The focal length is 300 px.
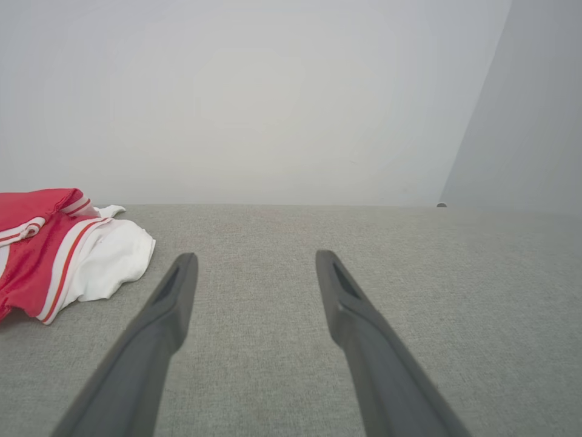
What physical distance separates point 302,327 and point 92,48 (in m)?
0.57

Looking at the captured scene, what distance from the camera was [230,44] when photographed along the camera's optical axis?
1.732ft

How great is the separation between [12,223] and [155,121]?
1.209 ft

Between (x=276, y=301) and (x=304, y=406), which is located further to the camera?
(x=276, y=301)

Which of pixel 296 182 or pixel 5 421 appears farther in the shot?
pixel 296 182

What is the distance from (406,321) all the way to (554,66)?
78.8cm

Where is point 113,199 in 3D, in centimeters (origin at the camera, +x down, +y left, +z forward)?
(-4.1, 38.1, 60.6)

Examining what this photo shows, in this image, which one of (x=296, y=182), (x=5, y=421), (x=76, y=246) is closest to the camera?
(x=5, y=421)

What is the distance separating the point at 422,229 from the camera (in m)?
0.44

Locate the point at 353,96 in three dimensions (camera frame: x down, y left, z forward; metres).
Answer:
(-0.252, -0.127, 0.625)

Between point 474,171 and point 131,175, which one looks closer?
point 131,175

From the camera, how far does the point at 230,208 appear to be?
1.466 feet

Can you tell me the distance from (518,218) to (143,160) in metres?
0.69

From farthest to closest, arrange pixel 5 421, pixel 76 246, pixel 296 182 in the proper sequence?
1. pixel 296 182
2. pixel 76 246
3. pixel 5 421

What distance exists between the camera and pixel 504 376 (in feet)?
0.81

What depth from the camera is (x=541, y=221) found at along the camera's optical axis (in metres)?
0.54

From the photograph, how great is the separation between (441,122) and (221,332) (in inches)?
26.54

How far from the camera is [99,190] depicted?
1.936 feet

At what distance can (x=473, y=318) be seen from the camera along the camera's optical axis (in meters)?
0.29

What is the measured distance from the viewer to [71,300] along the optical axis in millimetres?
245

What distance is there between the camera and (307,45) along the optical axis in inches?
22.05

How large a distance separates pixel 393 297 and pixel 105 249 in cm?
28.7

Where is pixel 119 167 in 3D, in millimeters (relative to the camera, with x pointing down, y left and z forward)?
(-106, 352, 579)
